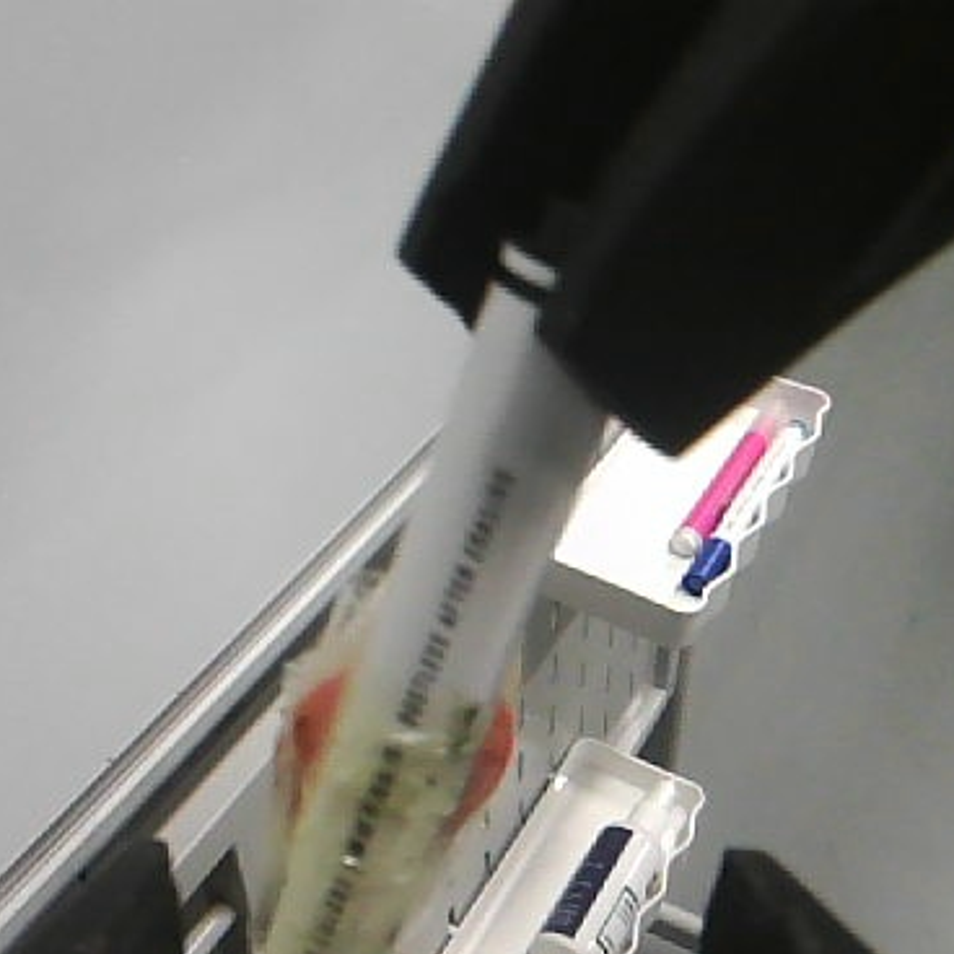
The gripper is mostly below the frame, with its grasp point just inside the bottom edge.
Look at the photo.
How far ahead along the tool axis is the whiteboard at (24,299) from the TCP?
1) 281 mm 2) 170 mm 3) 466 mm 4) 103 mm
2) 170 mm

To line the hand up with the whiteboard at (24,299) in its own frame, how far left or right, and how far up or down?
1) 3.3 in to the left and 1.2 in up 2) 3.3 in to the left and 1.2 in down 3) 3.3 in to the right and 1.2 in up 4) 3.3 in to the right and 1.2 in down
1) 3.3 in to the left and 1.2 in up

